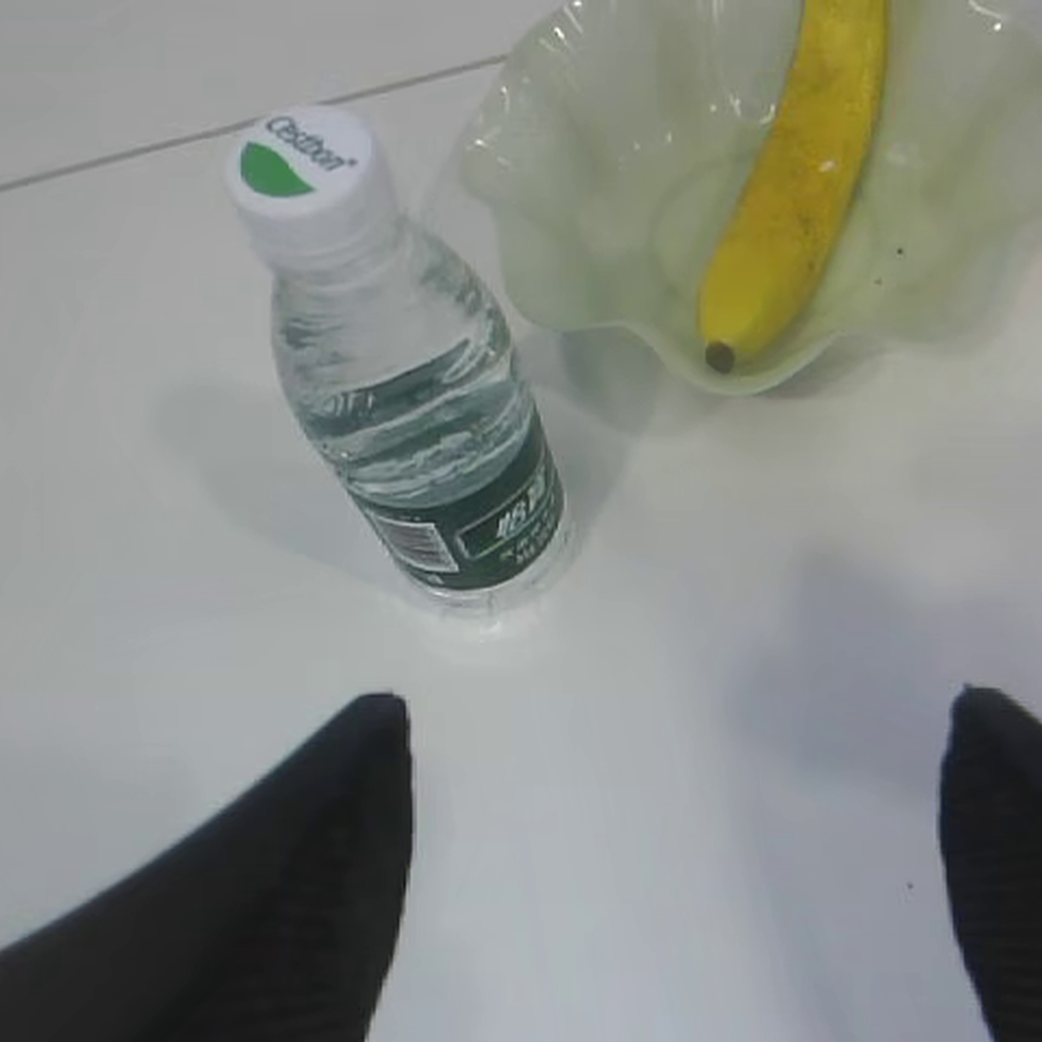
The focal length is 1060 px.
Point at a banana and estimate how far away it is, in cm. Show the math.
Position in the image: (776, 244)
Opposite edges: (755, 168), (849, 202)
Size in the image = sqrt((849 - 755)**2 + (202 - 168)**2) = 100 px
Physical size ~ 3.8 cm
Depth = focal length * physical size / size in the image = 1060 * 3.8 / 100 = 40.3 cm
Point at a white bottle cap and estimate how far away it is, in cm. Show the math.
Position in the image: (313, 194)
Opposite edges: (281, 111), (342, 262)
Size in the image = sqrt((342 - 281)**2 + (262 - 111)**2) = 163 px
Physical size ~ 3.3 cm
Depth = focal length * physical size / size in the image = 1060 * 3.3 / 163 = 21.5 cm
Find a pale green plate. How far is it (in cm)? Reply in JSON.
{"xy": [617, 131], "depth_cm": 43.9}
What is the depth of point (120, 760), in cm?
33.8
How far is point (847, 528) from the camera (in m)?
0.359
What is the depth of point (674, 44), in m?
0.439
